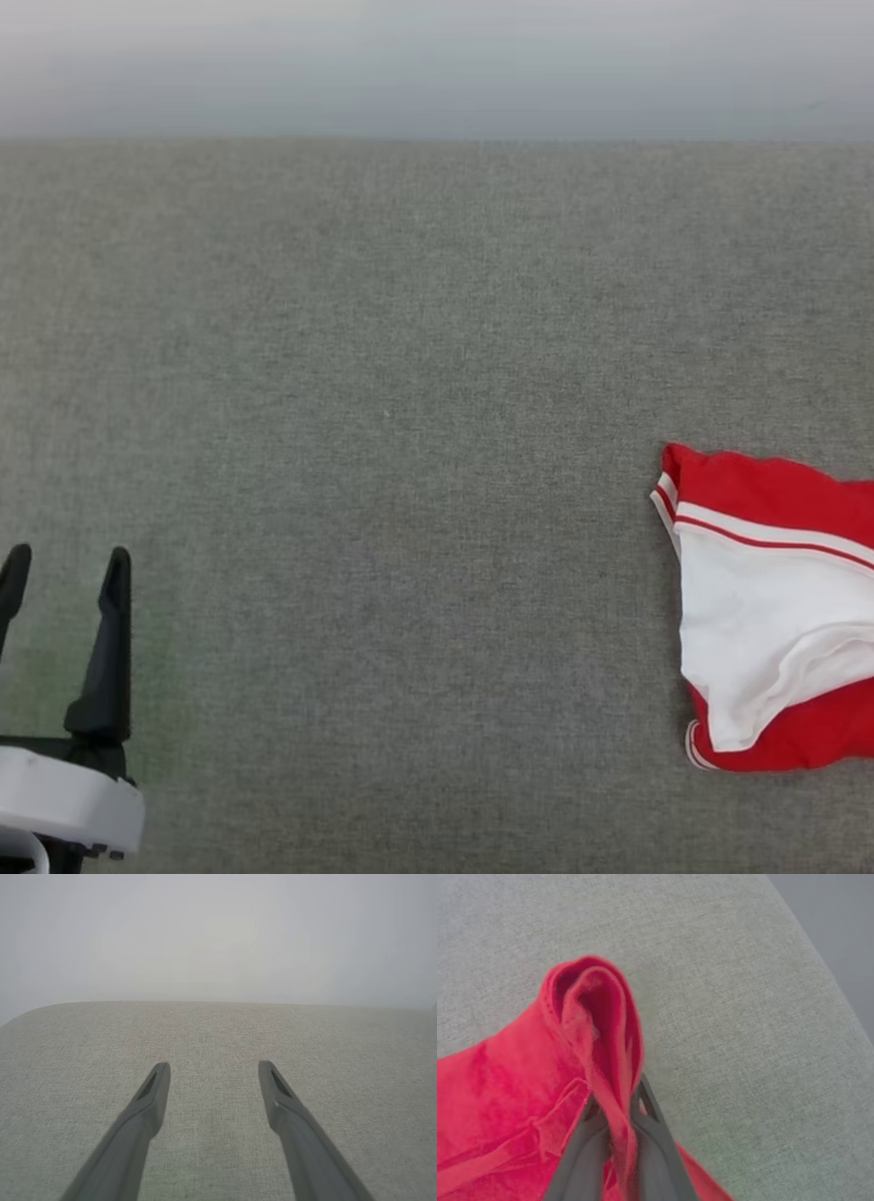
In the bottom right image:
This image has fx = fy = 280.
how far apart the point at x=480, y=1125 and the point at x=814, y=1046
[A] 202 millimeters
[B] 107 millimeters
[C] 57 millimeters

A

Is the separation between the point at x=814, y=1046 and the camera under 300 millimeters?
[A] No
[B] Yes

B

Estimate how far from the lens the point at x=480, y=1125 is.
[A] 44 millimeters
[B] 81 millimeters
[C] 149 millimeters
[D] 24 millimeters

C

